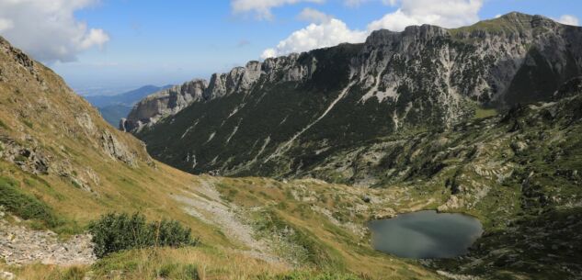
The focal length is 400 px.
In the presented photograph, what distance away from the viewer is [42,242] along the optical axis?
23797mm

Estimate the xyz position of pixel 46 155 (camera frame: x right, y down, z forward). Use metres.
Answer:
(-26.76, 1.71, 43.50)

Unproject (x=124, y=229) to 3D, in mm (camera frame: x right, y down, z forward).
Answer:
(-9783, 5297, 23375)

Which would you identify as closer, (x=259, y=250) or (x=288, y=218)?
(x=259, y=250)

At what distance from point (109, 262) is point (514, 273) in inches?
2930

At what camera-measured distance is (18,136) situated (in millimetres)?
40812

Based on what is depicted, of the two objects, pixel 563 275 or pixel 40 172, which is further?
pixel 563 275

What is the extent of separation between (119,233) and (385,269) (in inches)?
2193

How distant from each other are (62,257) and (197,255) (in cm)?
1194

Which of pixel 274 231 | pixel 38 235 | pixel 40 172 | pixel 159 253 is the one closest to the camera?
pixel 159 253

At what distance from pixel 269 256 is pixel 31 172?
28.6 m

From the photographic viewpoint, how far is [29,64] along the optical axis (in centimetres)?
7650

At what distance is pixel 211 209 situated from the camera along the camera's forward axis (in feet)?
243

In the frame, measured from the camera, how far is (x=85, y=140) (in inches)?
2886

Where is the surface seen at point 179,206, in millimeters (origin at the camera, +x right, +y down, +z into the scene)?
(-18694, 11124, 66812)

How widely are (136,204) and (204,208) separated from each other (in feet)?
71.2

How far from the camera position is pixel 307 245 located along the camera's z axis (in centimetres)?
6041

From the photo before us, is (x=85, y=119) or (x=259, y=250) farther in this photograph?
(x=85, y=119)

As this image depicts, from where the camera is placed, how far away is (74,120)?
74500 mm

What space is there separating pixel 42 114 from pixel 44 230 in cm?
4733

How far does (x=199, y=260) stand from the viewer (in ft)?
46.3

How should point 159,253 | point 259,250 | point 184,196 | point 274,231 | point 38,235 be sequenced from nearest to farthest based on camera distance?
point 159,253, point 38,235, point 259,250, point 274,231, point 184,196

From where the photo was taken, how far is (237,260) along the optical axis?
15.5 m
